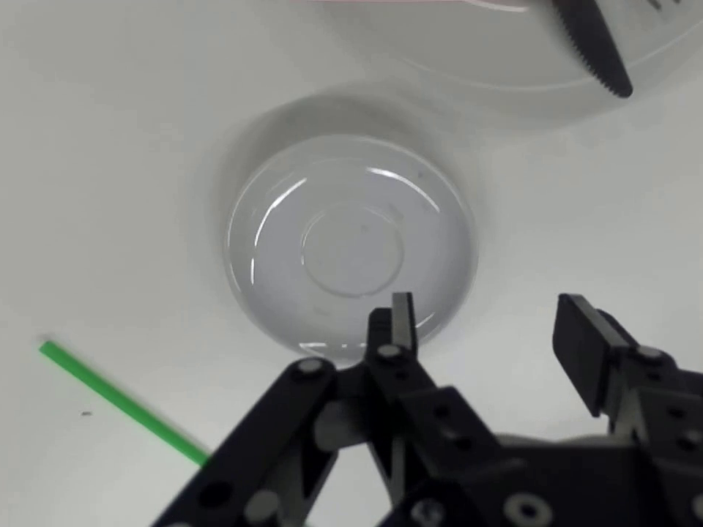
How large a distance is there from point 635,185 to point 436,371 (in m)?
0.17

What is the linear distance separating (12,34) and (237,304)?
0.18m

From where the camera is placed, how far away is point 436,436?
0.285 ft

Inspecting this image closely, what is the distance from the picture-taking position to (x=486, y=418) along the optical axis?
353 millimetres

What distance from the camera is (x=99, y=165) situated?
11.48 inches

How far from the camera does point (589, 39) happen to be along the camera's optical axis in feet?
0.76

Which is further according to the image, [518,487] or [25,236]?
[25,236]

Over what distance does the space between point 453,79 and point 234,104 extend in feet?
0.39

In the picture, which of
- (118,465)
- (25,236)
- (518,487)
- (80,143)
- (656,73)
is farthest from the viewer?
(118,465)

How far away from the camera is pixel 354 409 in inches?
4.60

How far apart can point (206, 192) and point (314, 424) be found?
8.52 inches

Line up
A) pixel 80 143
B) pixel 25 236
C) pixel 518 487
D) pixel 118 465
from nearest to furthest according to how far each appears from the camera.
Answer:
pixel 518 487 → pixel 80 143 → pixel 25 236 → pixel 118 465

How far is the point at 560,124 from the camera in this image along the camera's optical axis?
27.1 centimetres

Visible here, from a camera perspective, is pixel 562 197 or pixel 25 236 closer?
pixel 562 197

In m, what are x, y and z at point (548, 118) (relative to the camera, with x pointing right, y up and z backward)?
(0.109, 0.080, -0.270)

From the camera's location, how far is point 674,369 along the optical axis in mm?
112

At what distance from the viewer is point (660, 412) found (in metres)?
0.09

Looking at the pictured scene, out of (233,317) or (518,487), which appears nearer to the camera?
(518,487)

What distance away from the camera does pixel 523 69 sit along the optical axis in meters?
0.25

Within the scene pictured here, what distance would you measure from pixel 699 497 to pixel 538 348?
272 mm

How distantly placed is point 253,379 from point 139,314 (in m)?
0.08

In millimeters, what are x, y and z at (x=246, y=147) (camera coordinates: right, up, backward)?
(-58, 65, -284)

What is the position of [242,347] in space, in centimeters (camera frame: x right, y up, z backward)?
(-7.1, -5.5, -33.6)
